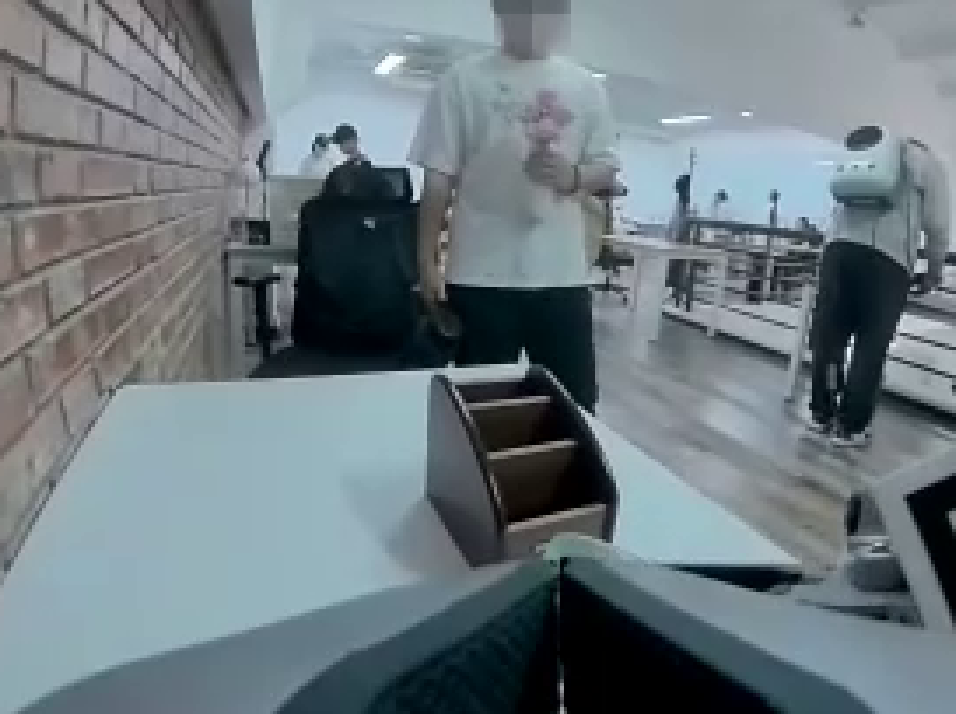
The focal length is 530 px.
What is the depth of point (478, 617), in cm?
8.1
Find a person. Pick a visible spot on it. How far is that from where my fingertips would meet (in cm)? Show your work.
Where the fingertips would meet: at (591, 553), depth ≈ 11.0 cm
Person: at (523, 190), depth ≈ 120.9 cm
Ahead = object depth − fingertip depth = 120.9 − 11.0 = 109.9 cm
Right of the fingertips ≈ -8.1 cm
Down from the fingertips ≈ -33.6 cm
Straight-line distance = √(ahead² + right² + down²) = √(109.9² + (-8.1)² + (-33.6)²) = 115.2 cm
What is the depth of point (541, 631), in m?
0.094
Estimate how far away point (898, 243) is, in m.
2.154
